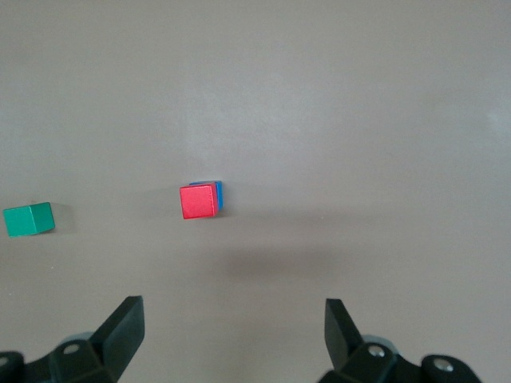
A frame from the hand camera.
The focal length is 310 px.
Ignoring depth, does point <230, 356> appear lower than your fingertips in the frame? yes
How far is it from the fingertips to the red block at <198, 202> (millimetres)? 318
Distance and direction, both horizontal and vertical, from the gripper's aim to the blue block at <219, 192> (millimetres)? left: 51, then up: 18
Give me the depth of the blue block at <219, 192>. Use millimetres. 526
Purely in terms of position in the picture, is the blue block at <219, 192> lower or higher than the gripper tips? higher
